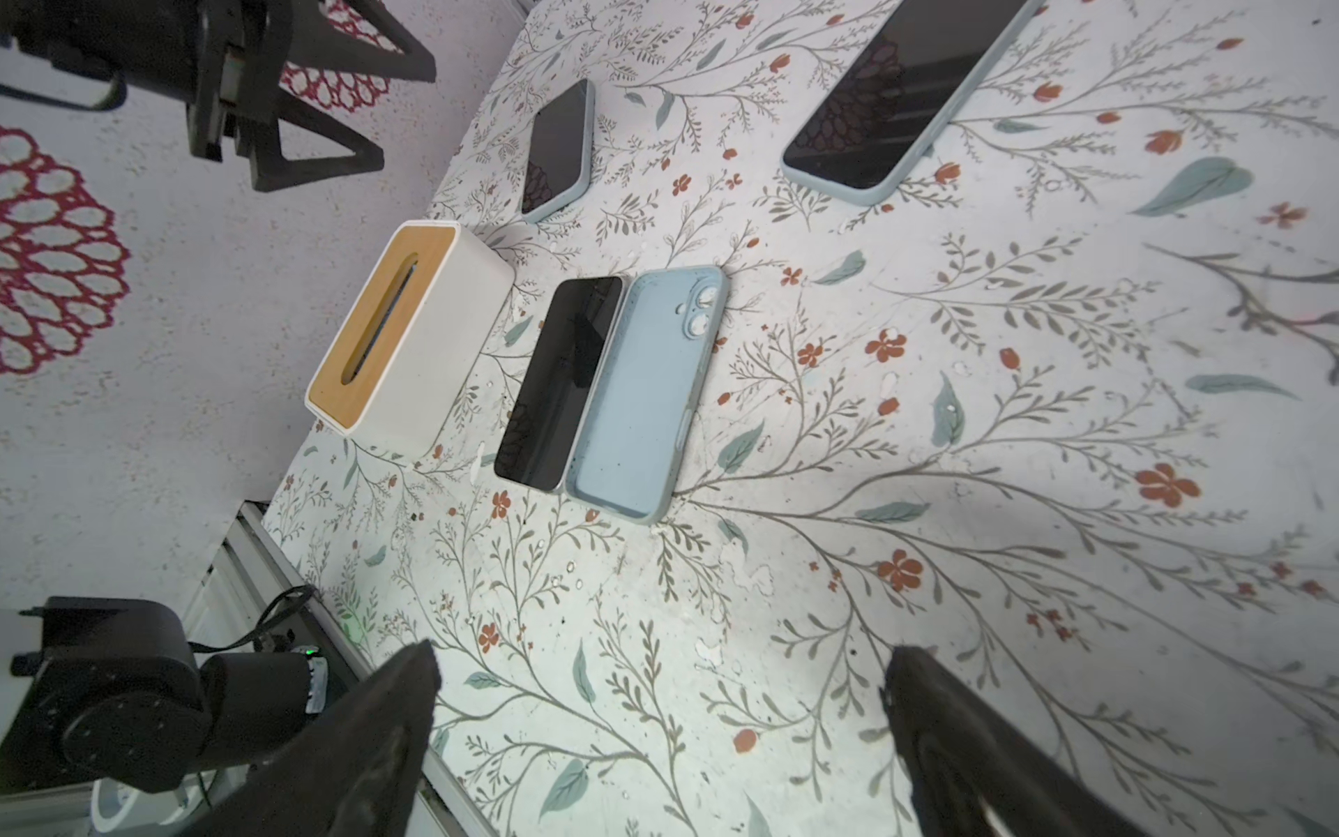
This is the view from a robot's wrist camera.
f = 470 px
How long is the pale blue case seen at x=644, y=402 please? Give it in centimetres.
15.4
